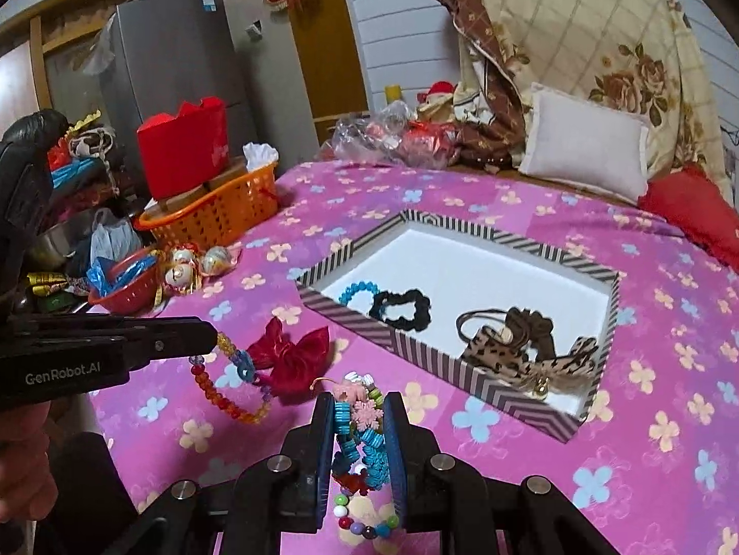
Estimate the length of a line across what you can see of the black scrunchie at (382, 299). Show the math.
Physical size: about 6.2 cm
Edges: (370, 310), (429, 310)
Apparent size = 429 - 370 = 59 px
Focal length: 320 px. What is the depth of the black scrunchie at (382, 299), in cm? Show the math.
Distance from the camera = focal length * physical size / apparent size = 320 * 6.2 / 59 = 33.6 cm
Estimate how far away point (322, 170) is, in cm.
83.0
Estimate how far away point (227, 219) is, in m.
0.578
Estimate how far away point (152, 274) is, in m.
0.451
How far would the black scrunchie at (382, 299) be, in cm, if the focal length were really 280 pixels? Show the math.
Distance from the camera = focal length * physical size / apparent size = 280 * 6.2 / 59 = 29.4 cm
